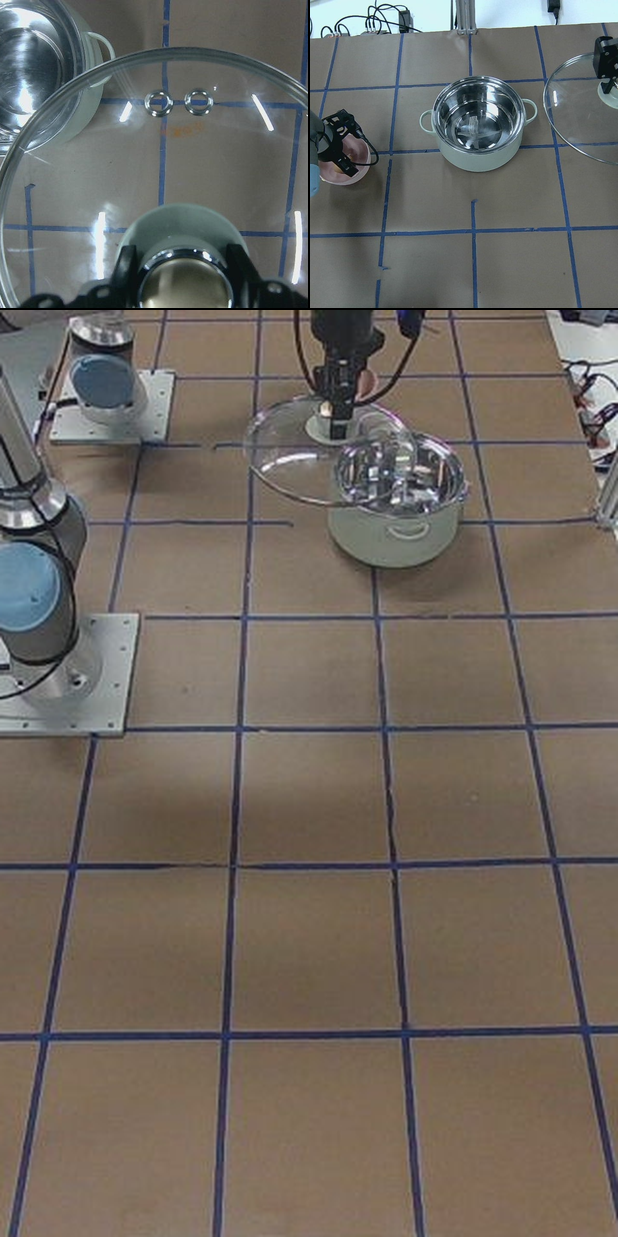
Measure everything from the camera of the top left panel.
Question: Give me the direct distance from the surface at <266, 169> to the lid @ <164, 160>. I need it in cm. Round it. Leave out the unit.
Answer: 18

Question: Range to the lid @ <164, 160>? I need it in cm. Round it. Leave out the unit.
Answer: 53

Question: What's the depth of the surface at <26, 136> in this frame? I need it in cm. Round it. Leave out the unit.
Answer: 20

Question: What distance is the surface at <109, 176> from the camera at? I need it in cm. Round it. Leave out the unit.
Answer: 54

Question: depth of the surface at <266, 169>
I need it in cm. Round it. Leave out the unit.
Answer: 53

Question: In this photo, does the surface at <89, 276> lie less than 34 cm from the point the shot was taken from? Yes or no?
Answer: no

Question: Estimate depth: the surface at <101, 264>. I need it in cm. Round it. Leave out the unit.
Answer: 57

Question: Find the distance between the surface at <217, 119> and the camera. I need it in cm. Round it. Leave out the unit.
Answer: 52

